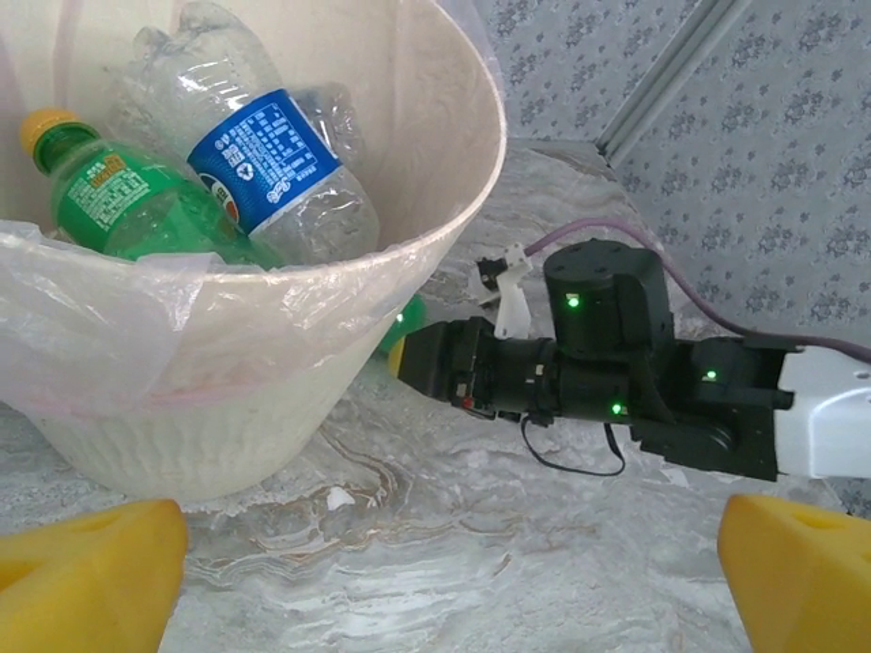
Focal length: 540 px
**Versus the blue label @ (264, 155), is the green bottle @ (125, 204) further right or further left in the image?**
left

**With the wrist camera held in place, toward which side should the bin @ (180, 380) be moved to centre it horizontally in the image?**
right

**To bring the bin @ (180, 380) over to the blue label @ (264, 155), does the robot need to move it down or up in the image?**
up

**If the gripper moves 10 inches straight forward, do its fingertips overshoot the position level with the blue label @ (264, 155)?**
yes

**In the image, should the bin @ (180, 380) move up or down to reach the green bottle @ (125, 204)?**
up

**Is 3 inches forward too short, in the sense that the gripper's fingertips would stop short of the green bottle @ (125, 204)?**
yes

